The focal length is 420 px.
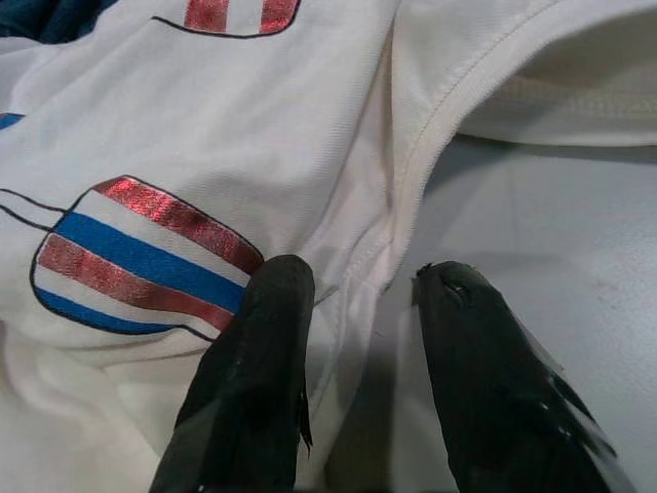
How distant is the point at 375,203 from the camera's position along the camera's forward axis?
11.1 centimetres

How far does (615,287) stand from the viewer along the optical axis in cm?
9.3

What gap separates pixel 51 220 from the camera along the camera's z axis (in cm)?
9.2

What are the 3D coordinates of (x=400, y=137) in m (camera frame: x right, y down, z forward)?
(0.016, -0.027, 0.101)

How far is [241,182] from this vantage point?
0.096 meters

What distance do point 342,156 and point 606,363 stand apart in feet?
0.252

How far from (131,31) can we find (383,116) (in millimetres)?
73

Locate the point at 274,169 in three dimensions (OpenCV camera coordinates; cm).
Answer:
(-1.4, -1.8, 9.8)

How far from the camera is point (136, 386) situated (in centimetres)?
10.2

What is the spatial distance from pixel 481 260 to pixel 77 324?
0.096 metres

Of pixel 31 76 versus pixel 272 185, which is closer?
pixel 272 185

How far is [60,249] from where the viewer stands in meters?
0.089

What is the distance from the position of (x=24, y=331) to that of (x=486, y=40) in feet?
0.399

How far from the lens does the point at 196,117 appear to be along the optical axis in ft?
0.335

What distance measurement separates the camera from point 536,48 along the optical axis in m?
0.079

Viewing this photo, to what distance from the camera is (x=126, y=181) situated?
0.092 metres

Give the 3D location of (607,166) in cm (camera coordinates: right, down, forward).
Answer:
(6.6, -2.0, 10.0)

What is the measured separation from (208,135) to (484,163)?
7.2 cm

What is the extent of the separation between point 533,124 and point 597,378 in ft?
0.201
